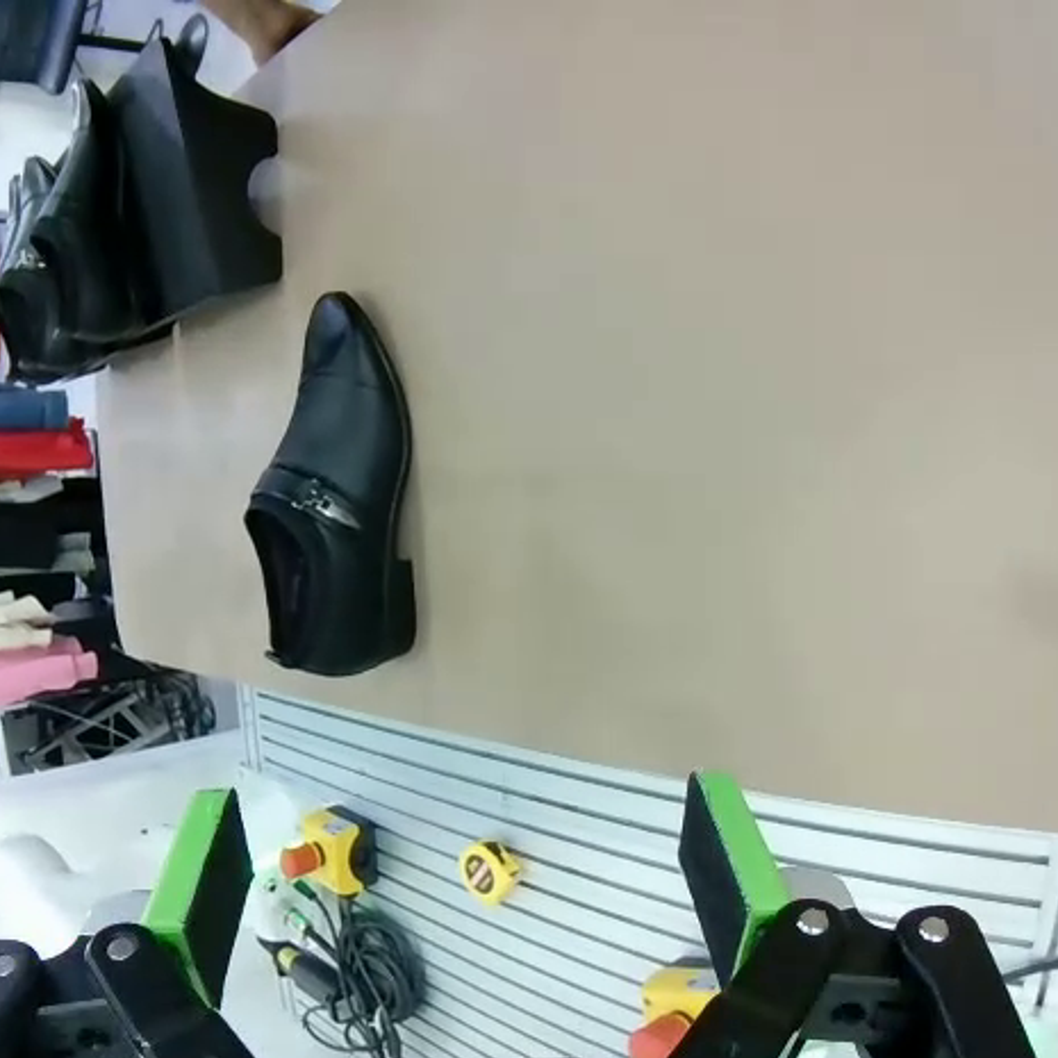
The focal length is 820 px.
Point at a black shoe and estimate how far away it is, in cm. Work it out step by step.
Pixel: (321, 517)
Endpoints: (324, 297), (333, 674)
Span in pixels = sqrt((333 - 324)^2 + (674 - 297)^2) = 377 px
Physical span: about 27.3 cm
Depth = focal length * physical span / span in pixels = 820 * 27.3 / 377 = 59.4 cm
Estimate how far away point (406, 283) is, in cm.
55.7
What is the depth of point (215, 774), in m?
2.118
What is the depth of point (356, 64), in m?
0.572
